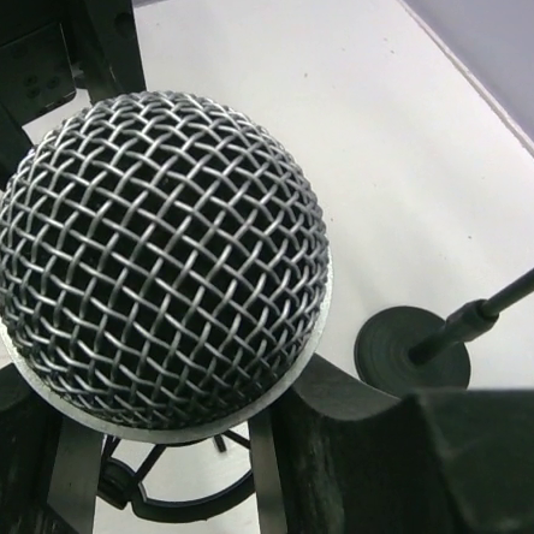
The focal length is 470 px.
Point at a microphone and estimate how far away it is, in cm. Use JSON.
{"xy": [161, 260], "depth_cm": 7.5}
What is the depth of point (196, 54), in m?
0.67
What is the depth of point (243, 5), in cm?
71.8
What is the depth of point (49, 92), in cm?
20.0
